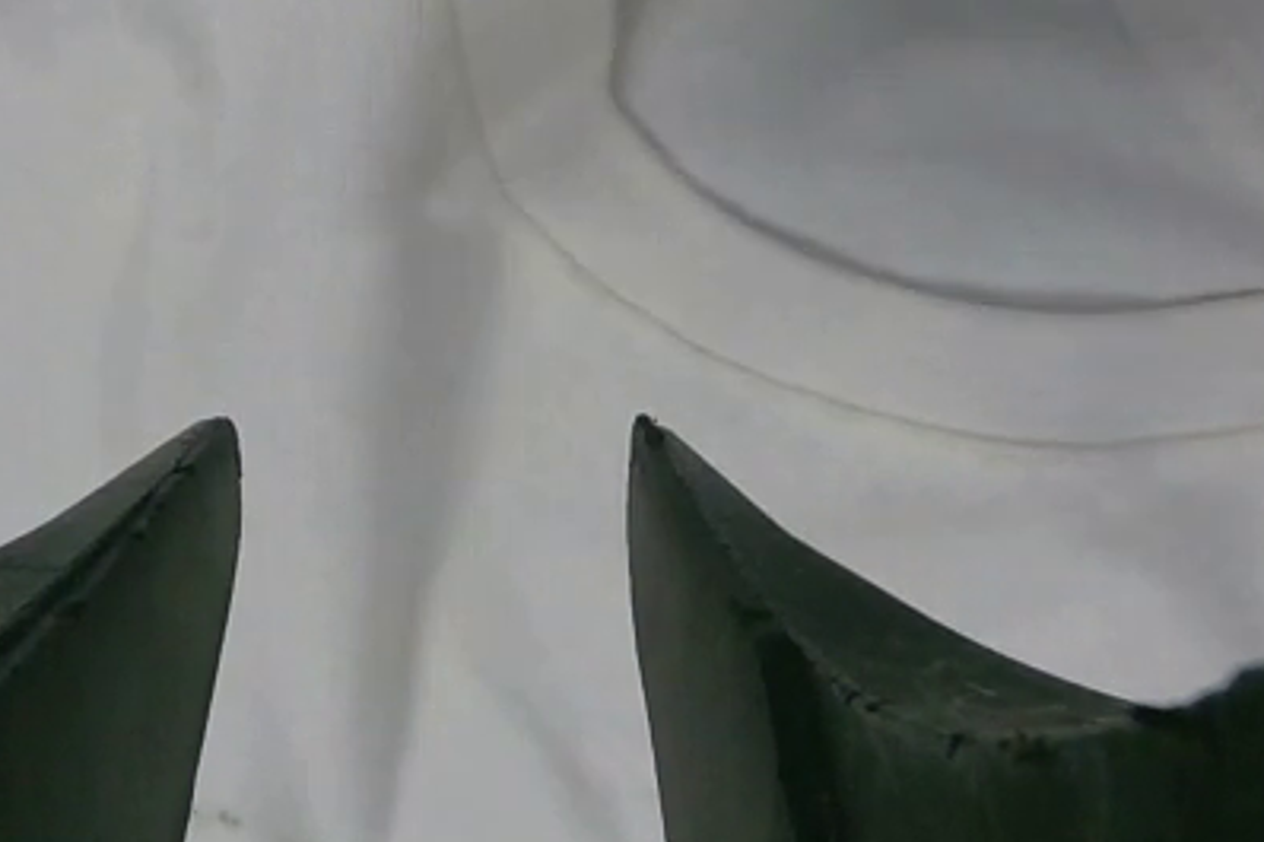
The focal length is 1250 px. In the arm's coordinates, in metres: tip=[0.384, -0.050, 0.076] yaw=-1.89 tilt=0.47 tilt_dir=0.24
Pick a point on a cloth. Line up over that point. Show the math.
Cloth: pixel (49, 1)
Going straight down, the gripper lands at: (548, 233)
Gap right in the image ≈ -0.086 m
Gap up in the image ≈ 0.033 m
Image right, in the arm's axes = (cos(yaw), sin(yaw)) = (cos(-1.89), sin(-1.89)) = (-0.314, -0.949)
Image up, in the arm's axes = (-sin(yaw), cos(yaw)) = (0.949, -0.314)
Move = gap right × image right + gap up × image up = -0.086 × (-0.314, -0.949) + 0.033 × (0.949, -0.314) = (0.058, 0.071) m
New position = tip + move = (0.384, -0.050) + (0.058, 0.071) = (0.442, 0.021) m
Distance to move = √(0.058² + 0.071²) = 0.092 m
Lined up before moving (within 0.02 m)? 0.092 ≥ 0.02, so no
